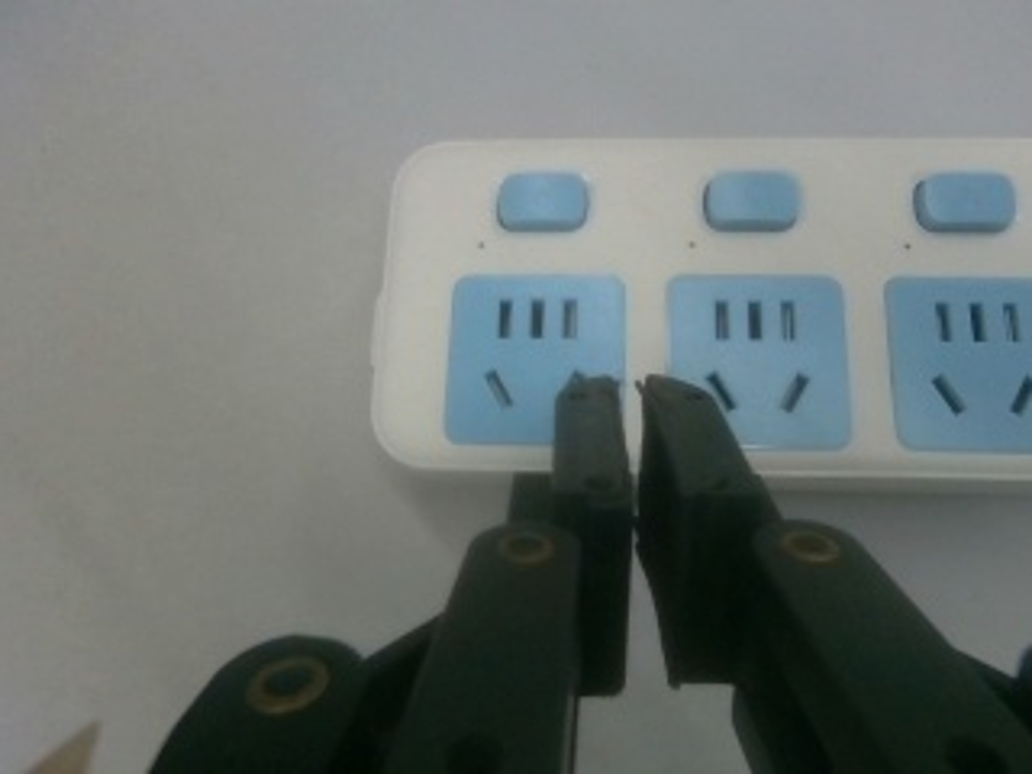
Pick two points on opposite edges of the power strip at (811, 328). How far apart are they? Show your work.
Physical size ≈ 7.1 cm
Endpoints: (811, 140), (811, 485)
Size in the image = 485 − 140 = 345 px
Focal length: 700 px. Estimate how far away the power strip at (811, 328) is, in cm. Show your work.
Distance from the camera = focal length × physical size ÷ size in the image = 700 × 7.1 ÷ 345 = 14.4 cm
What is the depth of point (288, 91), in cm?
18.8
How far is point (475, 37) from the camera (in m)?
0.189
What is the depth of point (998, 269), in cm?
13.5
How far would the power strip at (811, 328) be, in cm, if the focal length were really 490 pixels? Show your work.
Distance from the camera = focal length × physical size ÷ size in the image = 490 × 7.1 ÷ 345 = 10.1 cm
